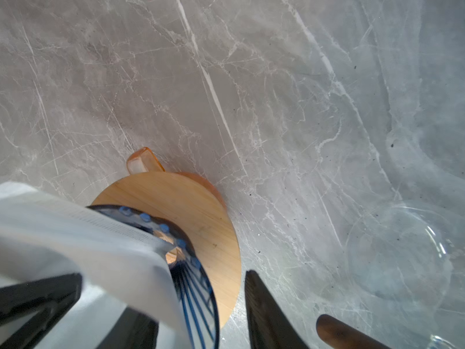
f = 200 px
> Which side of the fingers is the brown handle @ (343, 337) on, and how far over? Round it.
Around 5 inches to the right.
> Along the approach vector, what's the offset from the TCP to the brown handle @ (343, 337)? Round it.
1 inch from the fingertips.
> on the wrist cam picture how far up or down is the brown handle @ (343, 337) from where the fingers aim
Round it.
Nudge it 4 inches down.
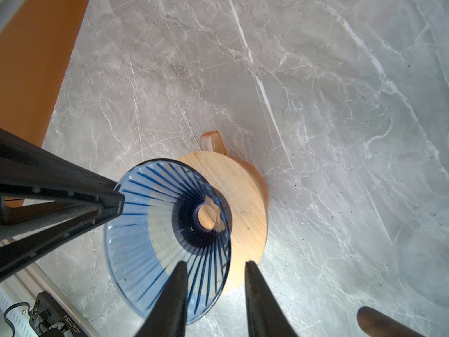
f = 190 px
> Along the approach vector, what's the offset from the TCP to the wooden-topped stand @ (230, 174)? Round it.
3 inches from the fingertips.
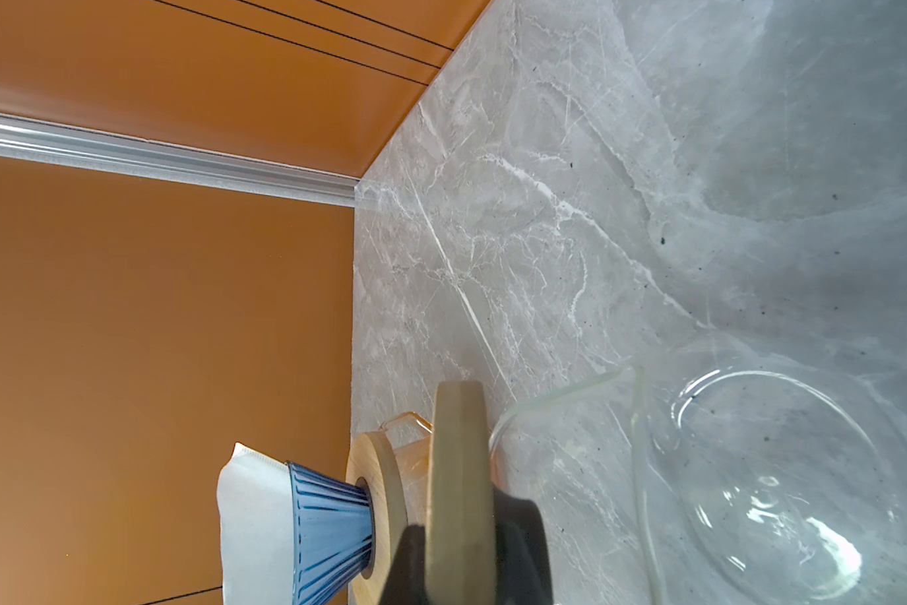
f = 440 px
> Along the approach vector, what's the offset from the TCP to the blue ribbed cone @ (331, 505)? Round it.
5 inches from the fingertips.
